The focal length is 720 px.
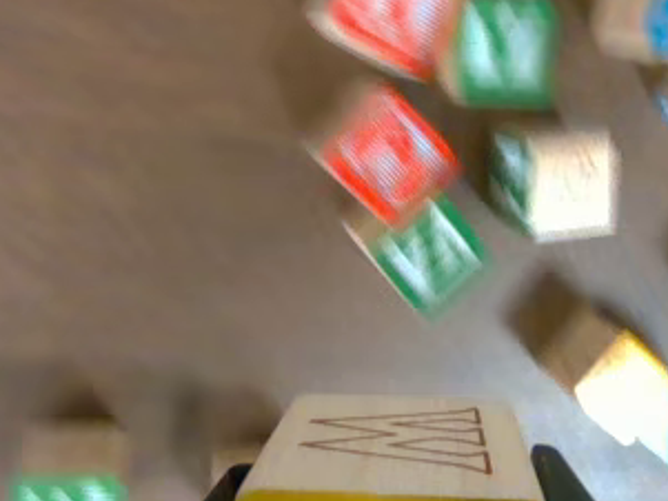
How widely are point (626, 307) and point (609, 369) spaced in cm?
4.1

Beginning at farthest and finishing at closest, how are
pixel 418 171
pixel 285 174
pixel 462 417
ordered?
1. pixel 285 174
2. pixel 418 171
3. pixel 462 417

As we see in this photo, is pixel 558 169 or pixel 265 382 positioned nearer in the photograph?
pixel 558 169

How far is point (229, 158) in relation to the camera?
9.27 inches

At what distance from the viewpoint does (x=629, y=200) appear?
273mm

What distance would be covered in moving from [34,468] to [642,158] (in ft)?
0.783

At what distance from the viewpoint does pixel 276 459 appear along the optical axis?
81 millimetres

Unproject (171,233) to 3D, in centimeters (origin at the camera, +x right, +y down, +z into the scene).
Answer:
(-5.2, -0.5, 23.8)

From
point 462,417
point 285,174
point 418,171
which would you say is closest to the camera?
point 462,417

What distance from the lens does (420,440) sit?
8.5 centimetres

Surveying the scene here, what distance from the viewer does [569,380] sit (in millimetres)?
266

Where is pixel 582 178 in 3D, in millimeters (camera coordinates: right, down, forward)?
(81, -23, 230)

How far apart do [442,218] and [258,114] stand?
6.8 centimetres

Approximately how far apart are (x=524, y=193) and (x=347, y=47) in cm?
7.5

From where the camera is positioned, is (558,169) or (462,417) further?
(558,169)

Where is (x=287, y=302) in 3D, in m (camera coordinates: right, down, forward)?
(-0.016, 0.018, 0.254)

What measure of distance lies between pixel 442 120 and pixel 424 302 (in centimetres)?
6.4

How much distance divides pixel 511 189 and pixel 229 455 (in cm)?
13.9

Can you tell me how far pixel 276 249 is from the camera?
0.247 metres

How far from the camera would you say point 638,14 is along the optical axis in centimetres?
22.6

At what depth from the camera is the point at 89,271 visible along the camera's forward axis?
236 mm

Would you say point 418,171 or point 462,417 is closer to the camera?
point 462,417

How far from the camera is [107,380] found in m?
0.247
